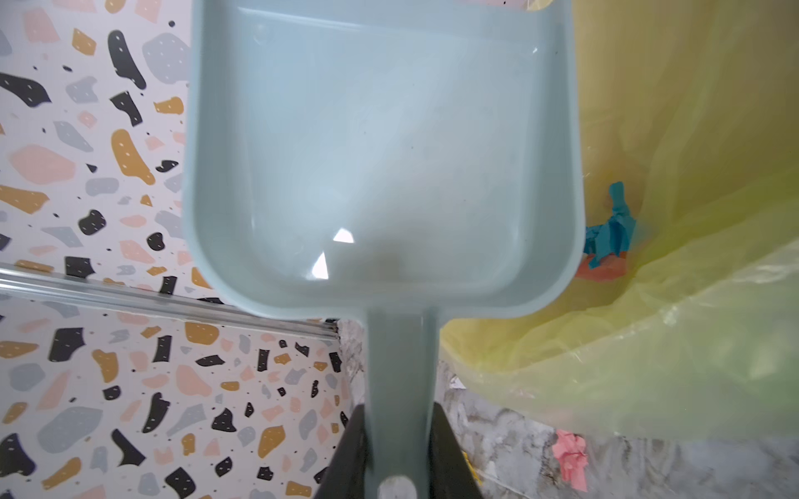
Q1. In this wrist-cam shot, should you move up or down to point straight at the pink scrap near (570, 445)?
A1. Down, in the camera frame.

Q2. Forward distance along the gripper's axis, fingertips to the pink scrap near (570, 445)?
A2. 5.4 inches or so.

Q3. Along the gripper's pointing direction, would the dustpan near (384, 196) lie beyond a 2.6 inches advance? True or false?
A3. False.

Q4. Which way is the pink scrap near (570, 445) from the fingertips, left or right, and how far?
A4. Close to 8.1 inches right.

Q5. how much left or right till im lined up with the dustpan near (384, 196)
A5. Roughly 0.1 inches left.

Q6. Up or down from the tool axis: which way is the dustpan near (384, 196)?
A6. Move up.

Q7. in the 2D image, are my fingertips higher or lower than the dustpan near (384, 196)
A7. In the 2D image, the fingertips appear lower than the dustpan near (384, 196).

